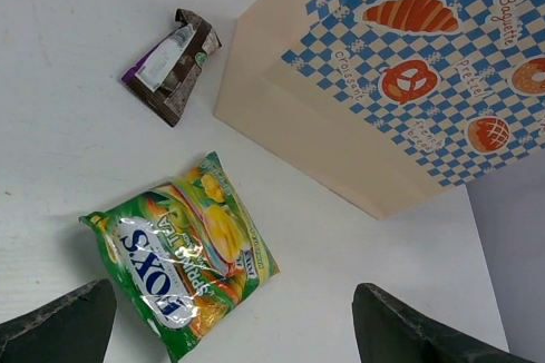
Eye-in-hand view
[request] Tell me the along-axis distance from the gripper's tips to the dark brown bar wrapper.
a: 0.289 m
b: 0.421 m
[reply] a
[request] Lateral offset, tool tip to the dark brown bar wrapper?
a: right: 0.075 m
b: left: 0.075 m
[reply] b
